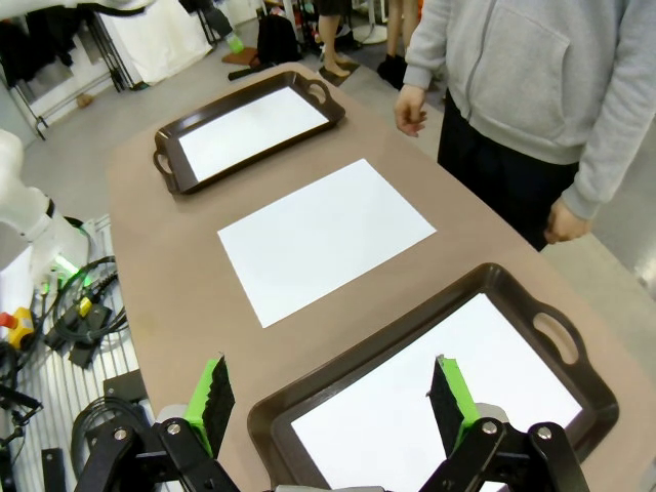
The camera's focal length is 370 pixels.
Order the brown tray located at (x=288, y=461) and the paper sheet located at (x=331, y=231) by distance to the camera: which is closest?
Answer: The brown tray.
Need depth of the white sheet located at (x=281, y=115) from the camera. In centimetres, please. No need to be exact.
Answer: 79 centimetres.
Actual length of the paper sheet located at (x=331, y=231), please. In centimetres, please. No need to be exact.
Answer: 29 centimetres.
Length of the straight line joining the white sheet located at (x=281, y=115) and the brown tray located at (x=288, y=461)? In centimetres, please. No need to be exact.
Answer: 69 centimetres.
